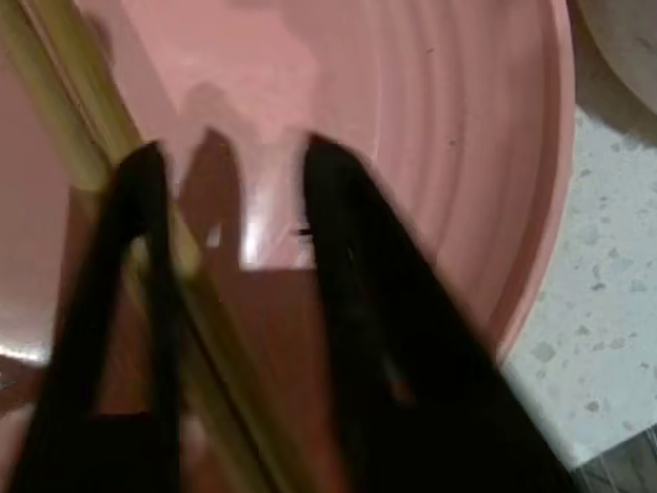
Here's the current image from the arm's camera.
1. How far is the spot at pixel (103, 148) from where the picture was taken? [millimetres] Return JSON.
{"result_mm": 149}
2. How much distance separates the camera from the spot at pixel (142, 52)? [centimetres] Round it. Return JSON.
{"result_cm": 17}
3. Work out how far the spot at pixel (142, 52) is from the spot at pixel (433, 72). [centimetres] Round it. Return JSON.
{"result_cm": 6}
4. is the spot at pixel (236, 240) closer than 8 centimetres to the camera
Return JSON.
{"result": false}
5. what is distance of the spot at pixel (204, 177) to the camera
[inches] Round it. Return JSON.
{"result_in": 7}
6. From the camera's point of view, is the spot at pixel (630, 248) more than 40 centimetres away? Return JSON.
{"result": false}
